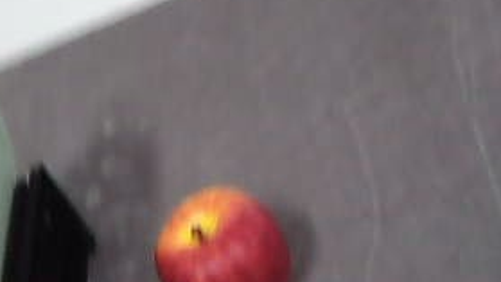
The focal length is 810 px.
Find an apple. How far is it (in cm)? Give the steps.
Location: (221, 246)
Edges: (165, 224), (287, 281)
Span in pixels = sqrt((287 - 165)^2 + (281 - 224)^2) = 135 px
Actual span: about 7.5 cm
Depth = focal length * actual span / span in pixels = 810 * 7.5 / 135 = 45.0 cm
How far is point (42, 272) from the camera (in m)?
0.469
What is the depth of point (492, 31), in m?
0.558
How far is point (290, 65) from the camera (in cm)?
62.4
